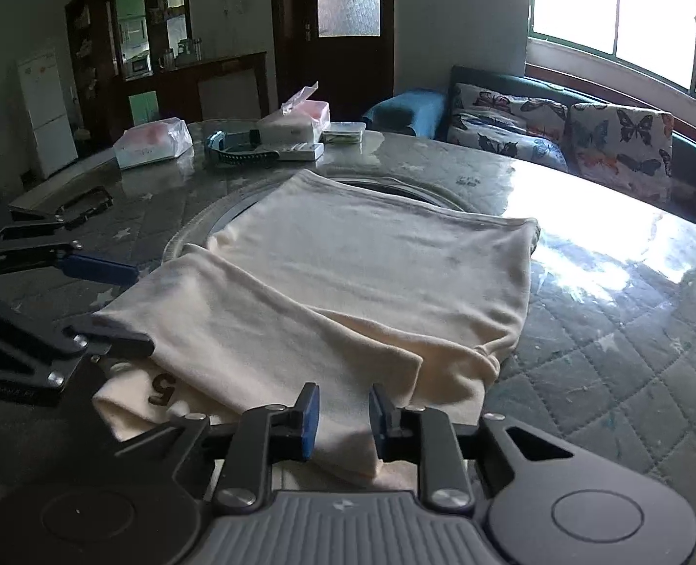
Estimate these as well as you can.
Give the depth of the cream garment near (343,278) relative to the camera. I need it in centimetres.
29 centimetres from the camera.
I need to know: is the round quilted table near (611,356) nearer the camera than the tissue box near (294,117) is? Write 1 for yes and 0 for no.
1
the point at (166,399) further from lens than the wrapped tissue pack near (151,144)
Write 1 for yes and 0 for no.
0
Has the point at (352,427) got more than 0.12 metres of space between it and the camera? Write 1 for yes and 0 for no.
1
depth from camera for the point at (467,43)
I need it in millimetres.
Looks like 1685 millimetres.
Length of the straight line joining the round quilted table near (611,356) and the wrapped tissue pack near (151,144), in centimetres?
My estimate is 69 centimetres.
